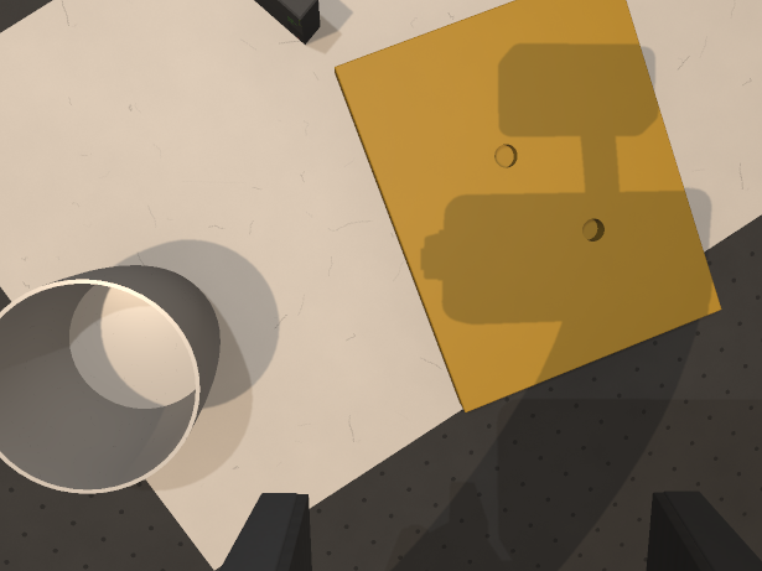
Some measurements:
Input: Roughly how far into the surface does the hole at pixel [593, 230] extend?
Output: 1 cm.
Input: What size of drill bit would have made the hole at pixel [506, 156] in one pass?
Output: 1 cm.
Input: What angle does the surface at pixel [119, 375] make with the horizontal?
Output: 0 degrees.
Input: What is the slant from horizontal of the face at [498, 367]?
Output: 0 degrees.
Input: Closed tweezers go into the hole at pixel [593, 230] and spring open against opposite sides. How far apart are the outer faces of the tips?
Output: 1 cm.
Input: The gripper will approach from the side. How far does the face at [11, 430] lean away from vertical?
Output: 1 degree.
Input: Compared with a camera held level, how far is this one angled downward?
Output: 81 degrees.
